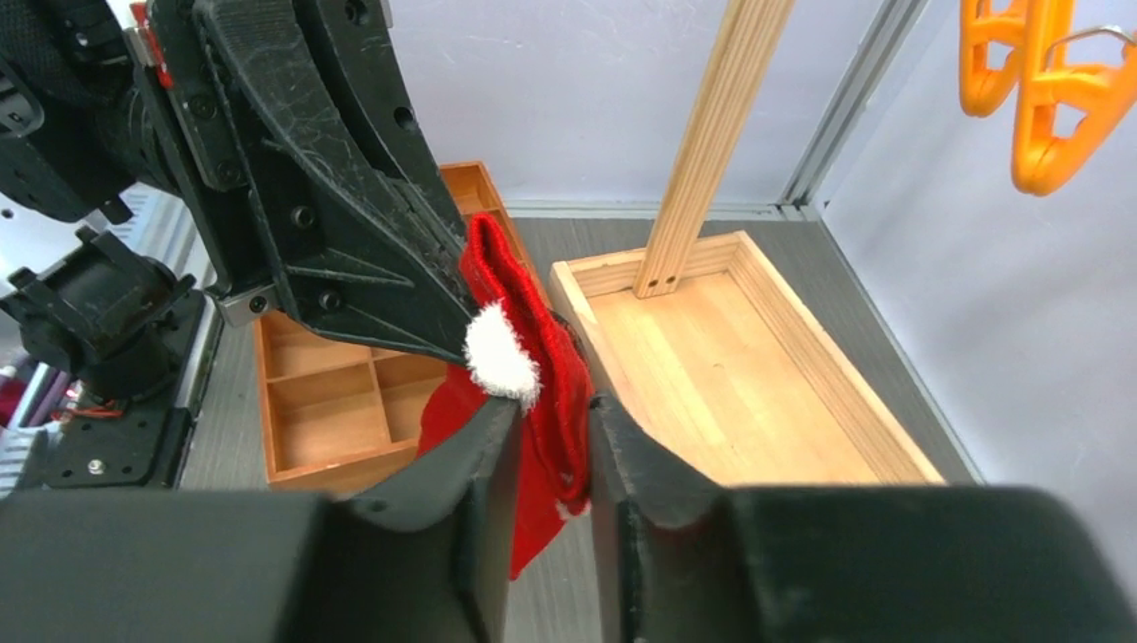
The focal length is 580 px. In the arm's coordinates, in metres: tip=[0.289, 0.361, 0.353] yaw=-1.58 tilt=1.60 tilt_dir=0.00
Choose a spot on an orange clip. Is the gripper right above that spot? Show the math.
Orange clip: pixel (1096, 87)
Where the gripper would land: (549, 398)
Error right in the picture ~ 0.106 m
Error up in the picture ~ 0.034 m
Picture right, in the arm's axes = (cos(yaw), sin(yaw)) = (cos(-1.58), sin(-1.58)) = (-0.009, -1.000)
Picture up, in the arm's axes = (-sin(yaw), cos(yaw)) = (1.000, -0.009)
Move = error right * picture right + error up * picture up = 0.106 * (-0.009, -1.000) + 0.034 * (1.000, -0.009) = (0.033, -0.106) m
Goal = tip + move = (0.289, 0.361) + (0.033, -0.106) = (0.322, 0.255) m
Length of the move = sqrt(0.033**2 + (-0.106)**2) = 0.111 m
Lined up (within 0.02 m)? 0.111 >= 0.02, so no
